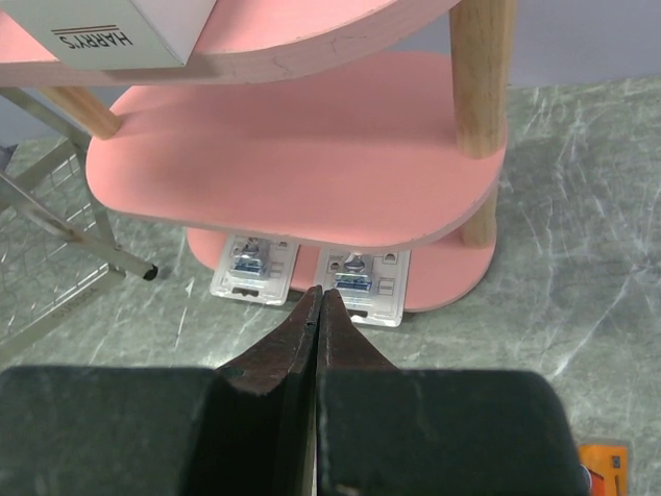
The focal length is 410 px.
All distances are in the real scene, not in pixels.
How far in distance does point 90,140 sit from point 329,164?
52.3 centimetres

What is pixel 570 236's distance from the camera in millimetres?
428

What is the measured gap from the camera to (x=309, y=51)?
13.5cm

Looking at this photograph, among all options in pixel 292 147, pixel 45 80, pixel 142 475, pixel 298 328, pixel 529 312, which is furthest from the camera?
pixel 529 312

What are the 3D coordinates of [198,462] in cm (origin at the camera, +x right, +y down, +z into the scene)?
(-1.0, 1.7, 3.2)

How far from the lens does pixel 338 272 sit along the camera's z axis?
0.452 meters

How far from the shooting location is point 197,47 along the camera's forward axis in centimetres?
14.4

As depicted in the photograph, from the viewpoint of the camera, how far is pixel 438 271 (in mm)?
429

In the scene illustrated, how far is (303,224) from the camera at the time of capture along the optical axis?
30.2 cm

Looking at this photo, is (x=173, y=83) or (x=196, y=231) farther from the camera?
(x=196, y=231)

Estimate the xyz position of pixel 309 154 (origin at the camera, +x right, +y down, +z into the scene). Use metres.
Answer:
(-0.017, -0.074, 0.326)

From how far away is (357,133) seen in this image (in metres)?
0.319

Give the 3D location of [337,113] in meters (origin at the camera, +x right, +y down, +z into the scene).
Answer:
(0.006, -0.110, 0.334)

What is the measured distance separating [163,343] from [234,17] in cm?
47.3

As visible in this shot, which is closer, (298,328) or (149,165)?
(298,328)

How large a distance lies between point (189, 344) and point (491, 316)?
0.362 m

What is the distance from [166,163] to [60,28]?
242 mm

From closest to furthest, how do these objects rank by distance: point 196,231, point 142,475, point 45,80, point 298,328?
point 142,475
point 298,328
point 45,80
point 196,231

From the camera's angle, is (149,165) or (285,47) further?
(149,165)

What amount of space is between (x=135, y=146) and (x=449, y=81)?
0.966 feet

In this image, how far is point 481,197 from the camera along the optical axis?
0.885ft

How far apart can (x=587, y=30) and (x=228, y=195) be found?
428mm

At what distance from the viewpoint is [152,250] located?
1.965 ft
